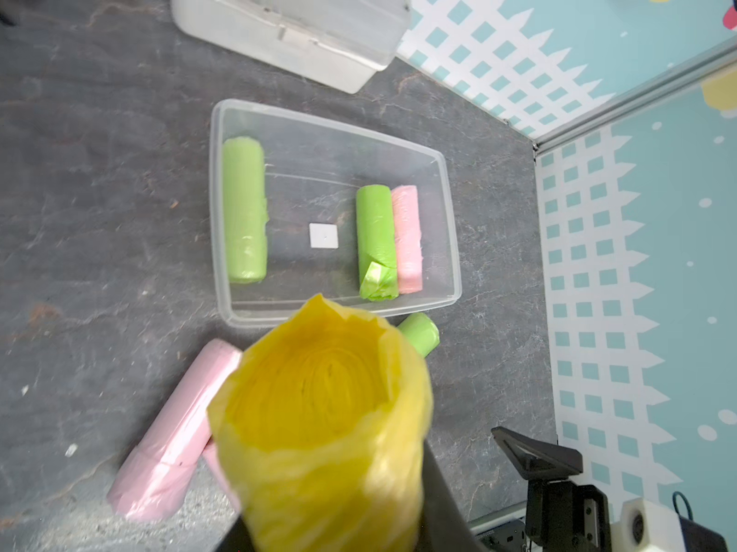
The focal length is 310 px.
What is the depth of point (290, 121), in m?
0.32
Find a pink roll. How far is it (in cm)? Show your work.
Pixel: (148, 491)
Endpoints: (154, 420), (205, 445)
Span in pixels = √((205 − 154)² + (445 − 420)²) = 57 px
Physical span ≈ 4.8 cm
Distance from the camera = focal length × physical span ÷ span in pixels = 310 × 4.8 ÷ 57 = 26.1 cm
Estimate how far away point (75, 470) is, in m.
0.26
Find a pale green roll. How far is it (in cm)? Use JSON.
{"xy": [418, 328], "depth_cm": 42.5}
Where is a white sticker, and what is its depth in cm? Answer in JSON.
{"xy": [323, 232], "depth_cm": 40.8}
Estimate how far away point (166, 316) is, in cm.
30.8
